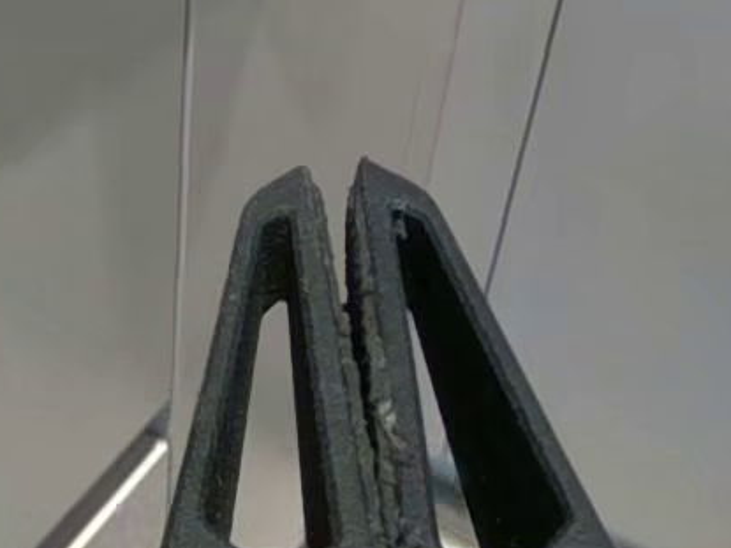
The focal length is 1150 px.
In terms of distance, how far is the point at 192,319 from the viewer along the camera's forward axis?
561 mm

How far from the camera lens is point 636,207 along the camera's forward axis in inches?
32.90

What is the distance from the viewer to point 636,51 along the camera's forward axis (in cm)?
77.0

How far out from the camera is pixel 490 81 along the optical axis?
2.696ft

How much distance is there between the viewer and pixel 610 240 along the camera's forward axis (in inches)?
33.86
